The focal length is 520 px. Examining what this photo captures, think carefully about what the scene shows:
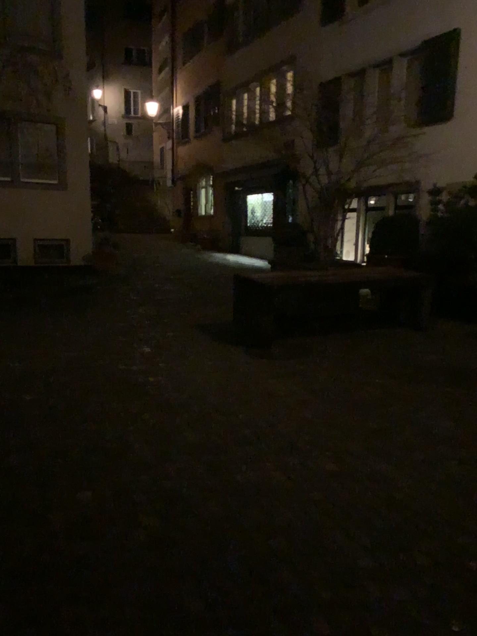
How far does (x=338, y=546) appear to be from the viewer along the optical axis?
239cm

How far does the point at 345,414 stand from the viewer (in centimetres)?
404

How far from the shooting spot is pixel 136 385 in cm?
444

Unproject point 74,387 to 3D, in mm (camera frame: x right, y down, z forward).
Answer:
(-1336, 628, 4297)

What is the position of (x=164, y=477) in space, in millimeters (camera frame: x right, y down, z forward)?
(-414, 934, 2951)

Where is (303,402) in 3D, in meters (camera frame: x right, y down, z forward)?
(0.53, 0.74, 4.26)

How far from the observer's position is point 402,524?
2.61 m

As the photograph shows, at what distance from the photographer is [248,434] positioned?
357 centimetres

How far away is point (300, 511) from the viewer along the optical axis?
8.72ft

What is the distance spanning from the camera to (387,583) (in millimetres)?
2164

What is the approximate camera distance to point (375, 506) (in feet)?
9.04

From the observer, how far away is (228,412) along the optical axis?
395 cm

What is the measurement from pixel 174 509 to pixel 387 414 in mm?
2074

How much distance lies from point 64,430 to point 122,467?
2.22ft
